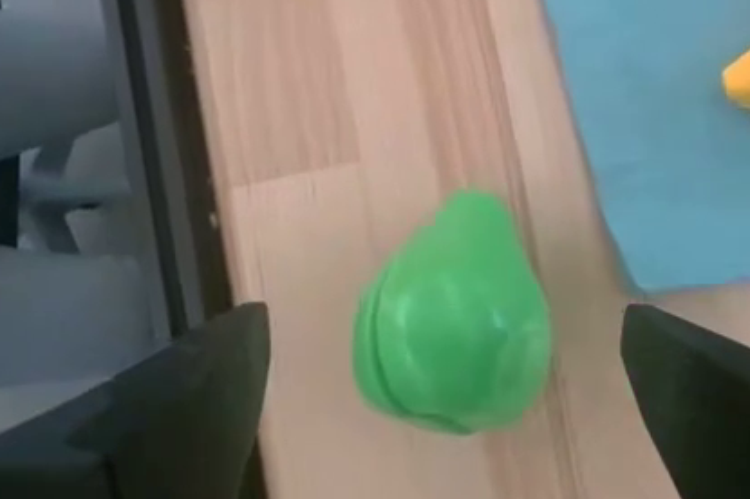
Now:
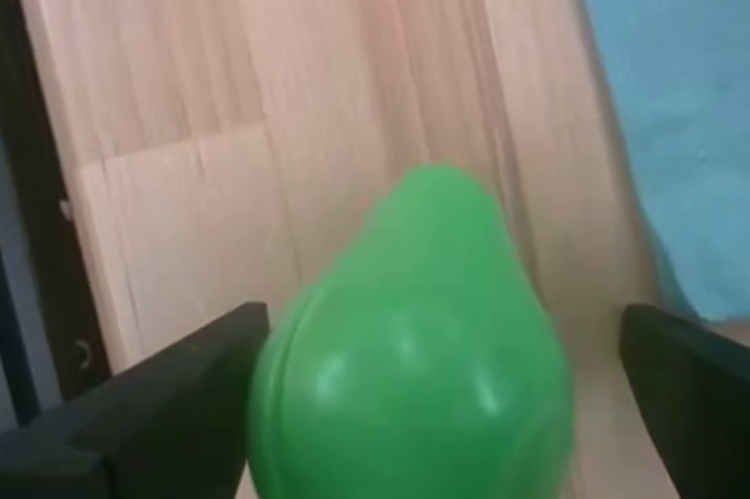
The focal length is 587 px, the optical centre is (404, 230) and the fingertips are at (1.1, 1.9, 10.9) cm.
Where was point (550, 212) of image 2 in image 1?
[547, 228]
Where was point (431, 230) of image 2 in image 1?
[470, 230]
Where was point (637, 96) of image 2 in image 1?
[602, 151]
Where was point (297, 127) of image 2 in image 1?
[380, 166]
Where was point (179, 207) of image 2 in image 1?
[298, 218]
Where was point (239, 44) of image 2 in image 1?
[344, 110]
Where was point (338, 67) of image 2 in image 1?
[409, 129]
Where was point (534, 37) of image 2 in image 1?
[537, 112]
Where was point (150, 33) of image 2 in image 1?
[285, 101]
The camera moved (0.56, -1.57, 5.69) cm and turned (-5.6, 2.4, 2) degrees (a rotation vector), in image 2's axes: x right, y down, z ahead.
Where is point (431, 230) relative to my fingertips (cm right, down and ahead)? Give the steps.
Same point in image 1: (470, 230)
Lens distortion: small
With the camera's turn undone = (470, 230) rotated by (5.6, -2.4, -2) degrees = (444, 171)
Shift in y = 171 − 230 = -59 px
Pixels from centre = 171 − 230 = -59 px
Depth = (focal length × move down − pixels from centre × move ahead) / shift = (587 × (-1.57) − (-59) × 5.69) / (-59) = (-921.59 − (-335.71)) / (-59) = -585.88 / (-59) = 9.9 cm
Right of the camera = (x − centre x) × depth / focal length = (431 − 404) × 9.9 / 587 = 0.5 cm
Down from the camera = (y − centre y) × depth / focal length = (230 − 230) × 9.9 / 587 = 0.0 cm
From the fingertips = (right, down, depth) − fingertips = (0.5, 0.0, 9.9) − (1.1, 1.9, 10.9) = (-0.6, -1.9, -1.0) cm
Would the fingertips close on that exact spot? no
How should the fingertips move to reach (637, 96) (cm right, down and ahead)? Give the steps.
Same point in image 1: (602, 151)
Lens distortion: small
With the camera's turn undone = (602, 151) rotated by (5.6, -2.4, -2) degrees = (574, 87)
Shift in x = 574 − 637 = -63 px
Pixels from centre = 574 − 404 = 170 px
Depth = (focal length × move right − pixels from centre × move ahead) / shift = (587 × 0.56 − 170 × 5.69) / (-63) = (328.72 − 967.3) / (-63) = -638.58 / (-63) = 10.1 cm
Right of the camera = (x − centre x) × depth / focal length = (637 − 404) × 10.1 / 587 = 4.0 cm
Down from the camera = (y − centre y) × depth / focal length = (96 − 230) × 10.1 / 587 = -2.3 cm
From the fingertips = (right, down, depth) − fingertips = (4.0, -2.3, 10.1) − (1.1, 1.9, 10.9) = (2.9, -4.2, -0.8) cm
Would the fingertips close on that exact spot? no
